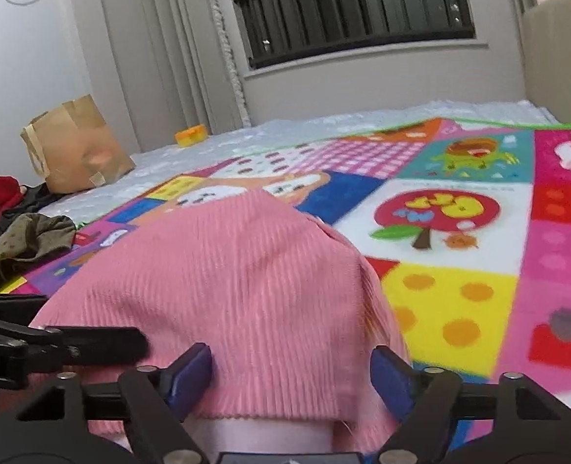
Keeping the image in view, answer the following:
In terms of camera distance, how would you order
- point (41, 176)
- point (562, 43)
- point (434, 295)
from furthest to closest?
point (41, 176) → point (562, 43) → point (434, 295)

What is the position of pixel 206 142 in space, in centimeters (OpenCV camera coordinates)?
(-27.5, -31.4, 123.9)

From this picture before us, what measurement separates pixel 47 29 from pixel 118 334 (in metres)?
2.027

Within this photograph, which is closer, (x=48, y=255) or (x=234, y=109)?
(x=48, y=255)

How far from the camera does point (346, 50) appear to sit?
1.930 m

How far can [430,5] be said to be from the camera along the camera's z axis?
1680 mm

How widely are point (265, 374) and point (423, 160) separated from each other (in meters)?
0.471

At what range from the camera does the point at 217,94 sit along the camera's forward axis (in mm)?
2177

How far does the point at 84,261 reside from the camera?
0.448 meters

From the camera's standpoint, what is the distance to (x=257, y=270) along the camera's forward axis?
15.5 centimetres

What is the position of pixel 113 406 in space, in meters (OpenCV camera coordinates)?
(-0.043, 0.042, 0.076)

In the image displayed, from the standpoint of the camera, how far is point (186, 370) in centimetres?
10.4

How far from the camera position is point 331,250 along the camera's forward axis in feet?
0.541

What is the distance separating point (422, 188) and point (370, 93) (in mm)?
1692

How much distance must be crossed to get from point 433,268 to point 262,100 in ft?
6.901

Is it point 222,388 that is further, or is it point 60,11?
point 60,11

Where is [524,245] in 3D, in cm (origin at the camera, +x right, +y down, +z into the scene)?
(19.4, 0.7, 25.4)

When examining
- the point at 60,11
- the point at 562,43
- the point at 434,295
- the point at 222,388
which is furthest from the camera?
the point at 60,11

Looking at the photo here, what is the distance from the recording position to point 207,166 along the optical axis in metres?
0.852

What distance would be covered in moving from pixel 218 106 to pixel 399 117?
5.171 ft

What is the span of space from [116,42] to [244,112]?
924 mm

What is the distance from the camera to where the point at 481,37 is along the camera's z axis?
1544 mm

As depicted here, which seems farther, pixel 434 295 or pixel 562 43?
pixel 562 43
